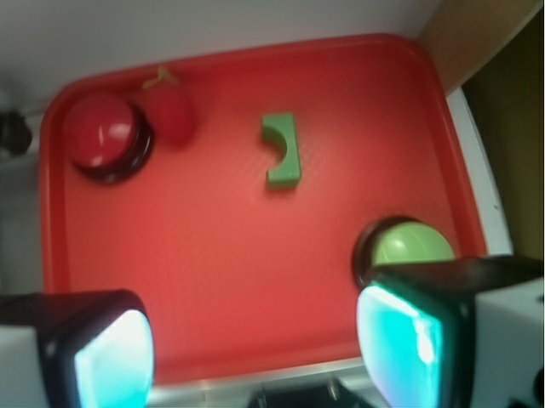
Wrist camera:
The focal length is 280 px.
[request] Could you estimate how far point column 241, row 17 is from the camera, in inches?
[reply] Approx. 10.1in.
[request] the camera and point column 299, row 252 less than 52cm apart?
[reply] Yes.
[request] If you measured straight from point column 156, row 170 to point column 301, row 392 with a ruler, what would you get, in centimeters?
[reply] Approx. 24.8cm.
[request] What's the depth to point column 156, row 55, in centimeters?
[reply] Approx. 28.5cm.
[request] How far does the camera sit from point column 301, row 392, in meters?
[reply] Approx. 0.234m.
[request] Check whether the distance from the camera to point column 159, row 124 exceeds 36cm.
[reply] No.
